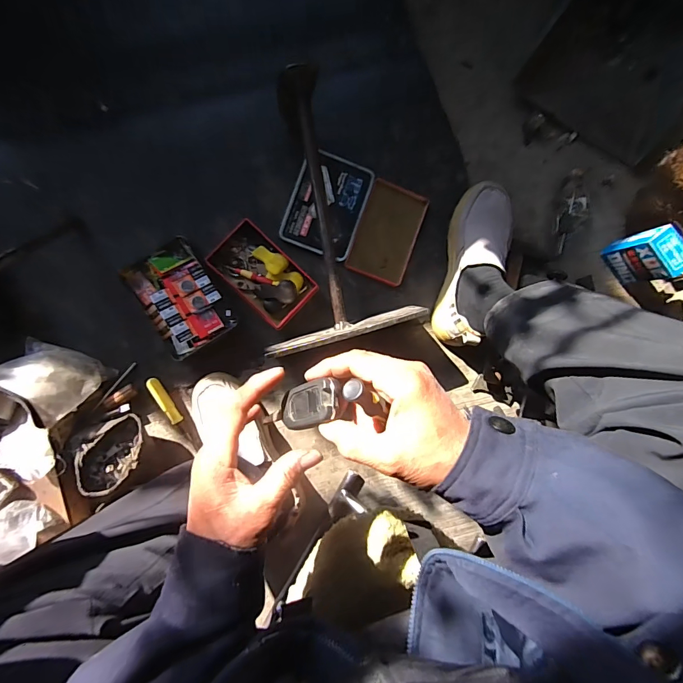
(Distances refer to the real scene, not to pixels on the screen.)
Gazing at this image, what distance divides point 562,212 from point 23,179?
0.878 metres

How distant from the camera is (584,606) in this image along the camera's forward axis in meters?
0.247

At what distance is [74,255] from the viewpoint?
59.7cm

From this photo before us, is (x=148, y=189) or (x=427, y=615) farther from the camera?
(x=148, y=189)

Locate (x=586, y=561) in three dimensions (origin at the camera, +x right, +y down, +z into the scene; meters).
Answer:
(0.152, 0.136, 0.247)

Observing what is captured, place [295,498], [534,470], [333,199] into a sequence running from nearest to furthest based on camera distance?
1. [534,470]
2. [295,498]
3. [333,199]

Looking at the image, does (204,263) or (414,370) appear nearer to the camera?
(414,370)

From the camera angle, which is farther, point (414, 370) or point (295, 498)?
point (295, 498)

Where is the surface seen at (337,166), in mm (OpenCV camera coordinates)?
(-7, -284, 646)

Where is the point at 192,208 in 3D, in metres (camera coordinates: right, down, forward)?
(-0.236, -0.212, 0.633)

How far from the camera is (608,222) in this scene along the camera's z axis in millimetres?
717

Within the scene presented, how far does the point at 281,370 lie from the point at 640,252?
64.2cm

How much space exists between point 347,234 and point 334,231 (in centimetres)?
2.2

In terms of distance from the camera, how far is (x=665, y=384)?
0.342 m

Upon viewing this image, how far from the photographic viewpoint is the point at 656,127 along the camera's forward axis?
2.263ft

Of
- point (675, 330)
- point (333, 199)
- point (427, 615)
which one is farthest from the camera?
point (333, 199)

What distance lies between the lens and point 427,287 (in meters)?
0.688

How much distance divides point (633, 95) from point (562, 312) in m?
0.511

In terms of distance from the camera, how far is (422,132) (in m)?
0.670

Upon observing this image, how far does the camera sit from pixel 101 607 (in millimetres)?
317

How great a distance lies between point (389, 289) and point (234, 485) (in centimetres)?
46.0

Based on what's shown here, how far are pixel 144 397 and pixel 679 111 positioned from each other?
995 mm

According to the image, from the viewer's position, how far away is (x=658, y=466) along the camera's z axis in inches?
12.13
